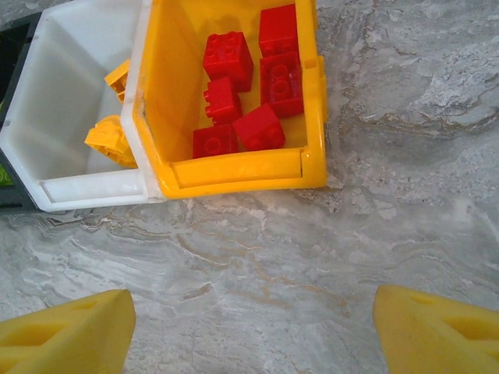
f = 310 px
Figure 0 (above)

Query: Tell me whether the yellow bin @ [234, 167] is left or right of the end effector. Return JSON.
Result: {"estimate": "left"}
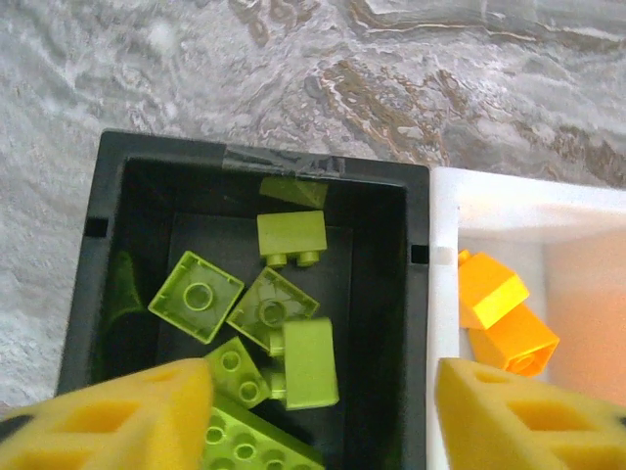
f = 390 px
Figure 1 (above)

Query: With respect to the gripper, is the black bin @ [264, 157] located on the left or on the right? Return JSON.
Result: {"estimate": "left"}
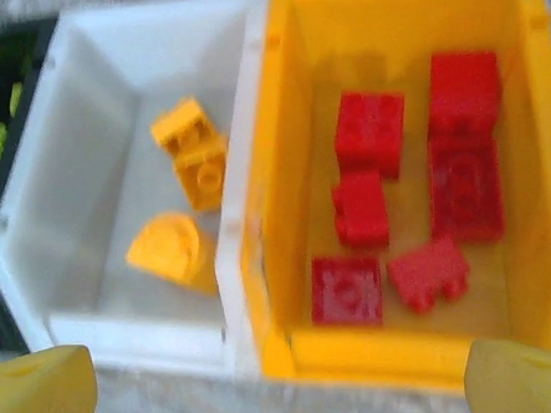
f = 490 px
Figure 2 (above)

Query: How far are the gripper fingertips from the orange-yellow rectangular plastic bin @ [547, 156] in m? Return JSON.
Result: {"estimate_m": 0.135}
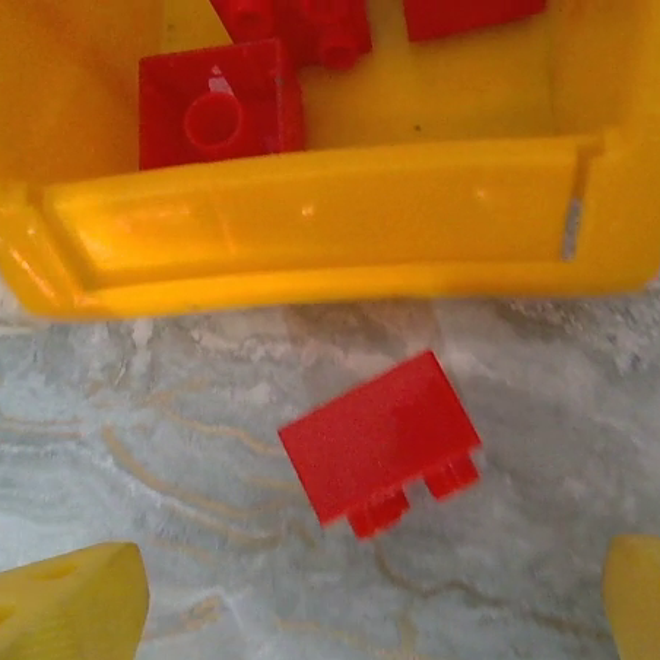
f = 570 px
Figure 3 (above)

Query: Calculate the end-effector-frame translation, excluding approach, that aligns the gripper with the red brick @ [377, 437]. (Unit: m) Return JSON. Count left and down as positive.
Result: {"left_m": -0.001, "down_m": -0.016}
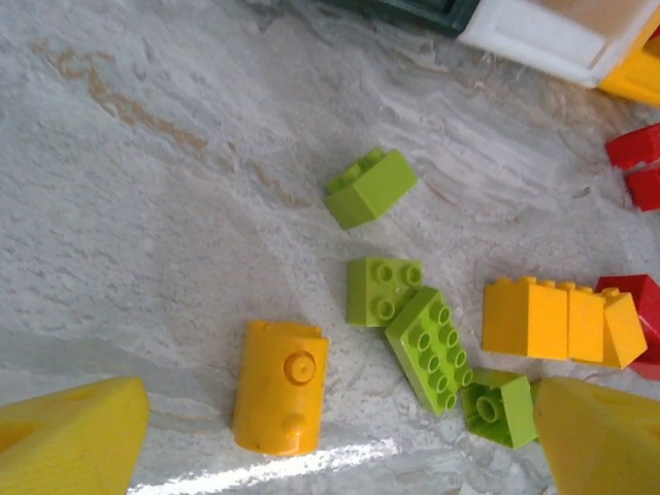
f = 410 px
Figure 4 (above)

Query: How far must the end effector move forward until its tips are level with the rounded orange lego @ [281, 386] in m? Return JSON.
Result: {"estimate_m": 0.046}
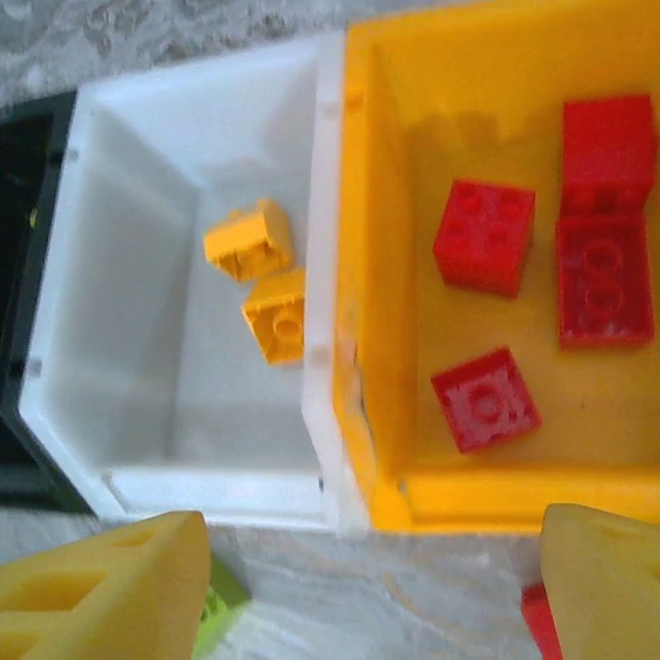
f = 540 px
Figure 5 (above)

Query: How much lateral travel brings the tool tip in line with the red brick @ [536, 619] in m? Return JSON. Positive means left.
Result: {"left_m": -0.054}
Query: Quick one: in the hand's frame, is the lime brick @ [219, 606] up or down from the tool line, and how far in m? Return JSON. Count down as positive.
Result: {"down_m": 0.122}
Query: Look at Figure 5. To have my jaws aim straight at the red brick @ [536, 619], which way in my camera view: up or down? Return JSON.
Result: {"estimate": "down"}
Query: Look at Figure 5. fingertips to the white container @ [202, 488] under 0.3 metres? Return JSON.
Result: {"estimate": true}
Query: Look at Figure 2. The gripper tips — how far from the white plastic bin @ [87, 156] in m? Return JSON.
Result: {"estimate_m": 0.216}
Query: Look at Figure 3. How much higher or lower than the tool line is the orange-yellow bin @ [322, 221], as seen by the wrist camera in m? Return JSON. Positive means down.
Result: {"down_m": -0.050}
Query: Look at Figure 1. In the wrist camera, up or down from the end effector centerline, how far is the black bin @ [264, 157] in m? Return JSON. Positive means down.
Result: {"down_m": -0.038}
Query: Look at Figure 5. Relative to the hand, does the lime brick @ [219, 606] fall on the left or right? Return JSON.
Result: {"estimate": "left"}
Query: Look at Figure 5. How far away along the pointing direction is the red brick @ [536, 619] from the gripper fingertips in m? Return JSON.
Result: {"estimate_m": 0.048}
